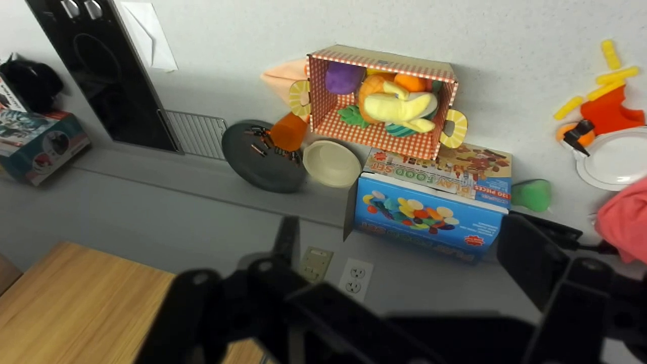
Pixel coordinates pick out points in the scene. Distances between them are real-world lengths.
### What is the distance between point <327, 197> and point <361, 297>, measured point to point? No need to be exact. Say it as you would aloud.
Thirty-three centimetres.

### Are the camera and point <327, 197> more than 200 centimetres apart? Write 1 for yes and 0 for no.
0

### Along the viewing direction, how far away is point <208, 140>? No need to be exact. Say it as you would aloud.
One hundred eleven centimetres.

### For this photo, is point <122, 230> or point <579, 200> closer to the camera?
Point <579, 200>.

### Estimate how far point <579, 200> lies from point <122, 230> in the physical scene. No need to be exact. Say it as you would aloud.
One hundred nineteen centimetres.

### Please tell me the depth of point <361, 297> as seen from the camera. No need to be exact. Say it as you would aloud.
Eighty-five centimetres.

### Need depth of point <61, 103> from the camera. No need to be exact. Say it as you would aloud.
One hundred twenty-six centimetres.

